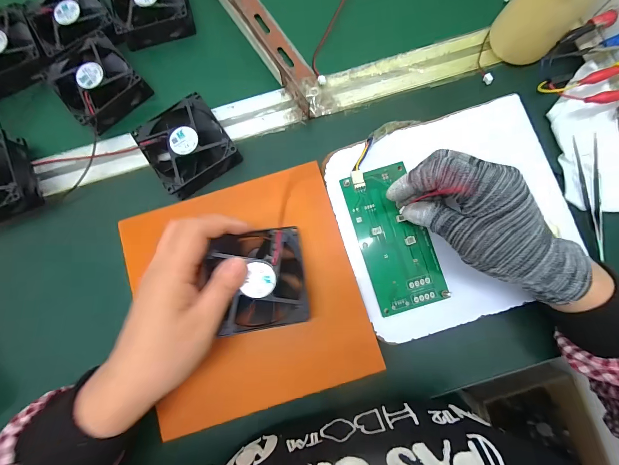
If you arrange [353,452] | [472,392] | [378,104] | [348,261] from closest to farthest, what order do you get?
[353,452], [348,261], [378,104], [472,392]

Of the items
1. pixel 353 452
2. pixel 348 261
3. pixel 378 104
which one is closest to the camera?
pixel 353 452

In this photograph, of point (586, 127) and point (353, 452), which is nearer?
point (353, 452)

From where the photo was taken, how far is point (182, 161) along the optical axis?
0.939 feet

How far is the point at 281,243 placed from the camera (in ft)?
0.802

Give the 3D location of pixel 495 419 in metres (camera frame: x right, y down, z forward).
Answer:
(0.506, 0.510, 0.786)

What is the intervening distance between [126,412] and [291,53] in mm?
359

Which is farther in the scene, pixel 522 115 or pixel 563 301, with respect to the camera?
pixel 522 115

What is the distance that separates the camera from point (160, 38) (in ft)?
1.086

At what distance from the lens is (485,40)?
0.318 metres

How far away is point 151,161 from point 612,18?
46.3 cm

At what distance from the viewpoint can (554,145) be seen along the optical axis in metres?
0.296

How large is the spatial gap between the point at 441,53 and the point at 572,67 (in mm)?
129

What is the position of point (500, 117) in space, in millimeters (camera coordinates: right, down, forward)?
(191, -115, 288)

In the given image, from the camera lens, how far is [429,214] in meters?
0.238

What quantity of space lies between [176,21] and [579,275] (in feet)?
1.480

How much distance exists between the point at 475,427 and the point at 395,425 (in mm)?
54

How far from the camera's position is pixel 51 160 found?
311 millimetres

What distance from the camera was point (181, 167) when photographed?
0.284 metres

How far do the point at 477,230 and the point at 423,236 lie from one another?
0.215ft

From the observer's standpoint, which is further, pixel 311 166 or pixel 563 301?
pixel 311 166

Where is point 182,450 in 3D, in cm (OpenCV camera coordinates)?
(-12.1, 20.7, 27.4)

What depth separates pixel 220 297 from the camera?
8.14 inches
